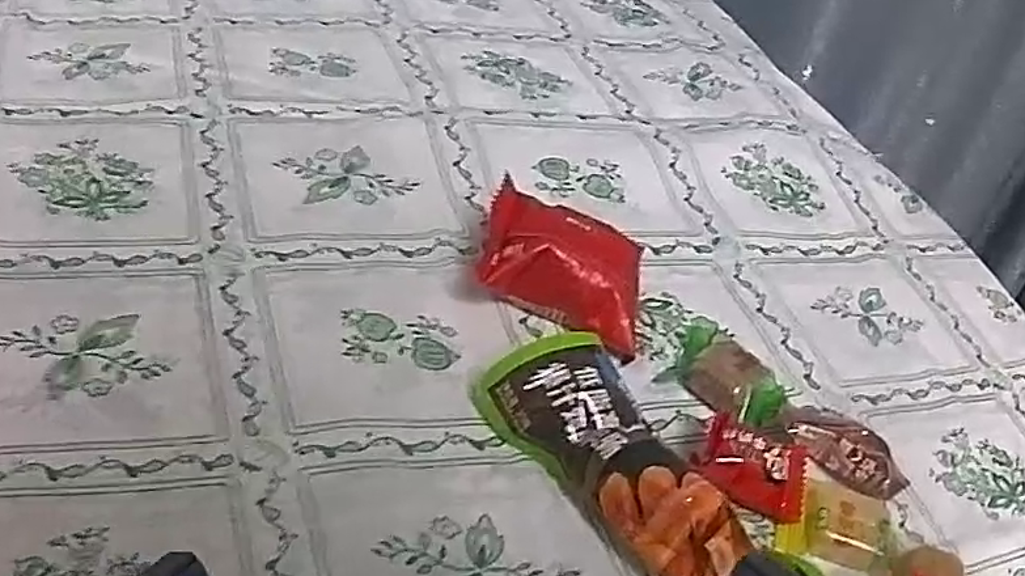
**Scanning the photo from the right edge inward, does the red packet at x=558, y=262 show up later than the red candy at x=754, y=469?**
yes

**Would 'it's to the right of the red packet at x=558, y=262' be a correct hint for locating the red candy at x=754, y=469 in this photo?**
yes

